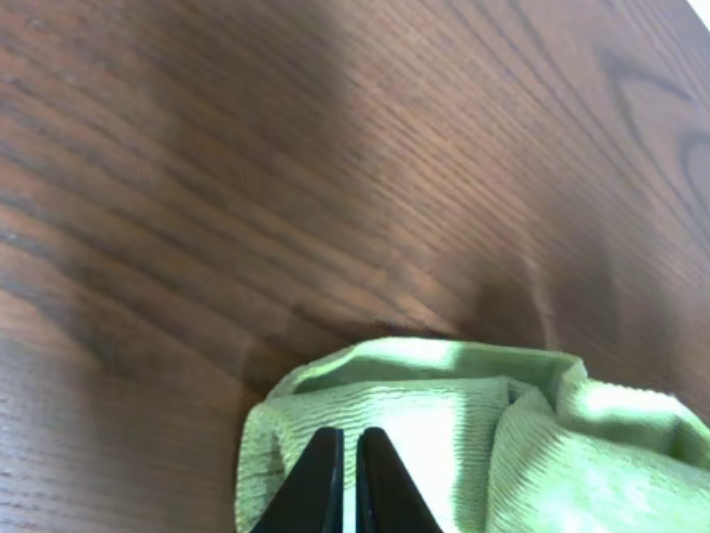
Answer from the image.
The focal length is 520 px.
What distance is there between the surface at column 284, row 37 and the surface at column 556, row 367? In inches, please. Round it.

It's about 7 inches.

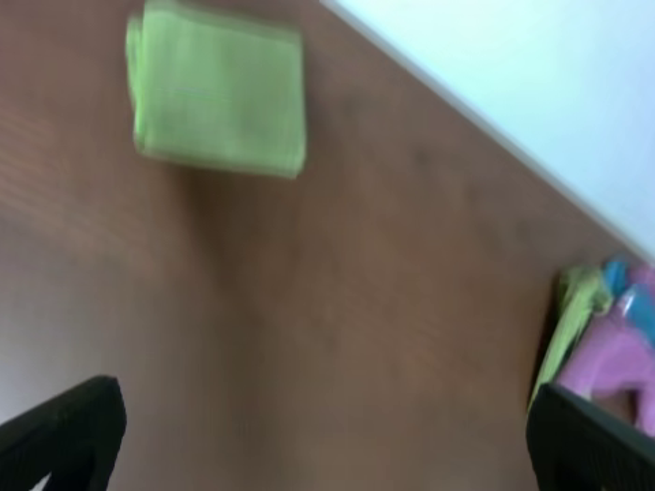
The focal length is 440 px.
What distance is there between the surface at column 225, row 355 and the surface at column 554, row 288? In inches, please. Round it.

It's about 19 inches.

